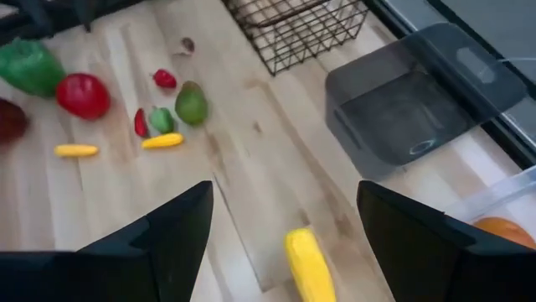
[request] If the gripper must move toward the yellow produce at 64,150, should it shift left or right in this view?
[reply] left
[request] If the arm slides the yellow produce to the right in the image, does that move it toward or away from the orange toy fruit at 496,226?
[reply] toward
[request] Would the horizontal pixel coordinate of the centre be smaller than that of the orange toy fruit at 496,226?
[reply] yes
[request] Say the grey bin at 429,86 is blown rightward. Does it drift toward the middle or the edge of the image?
[reply] the edge
[request] Printing this photo line by line beginning at the top, would the yellow produce start printing earlier than the orange toy fruit at 496,226?
[reply] yes
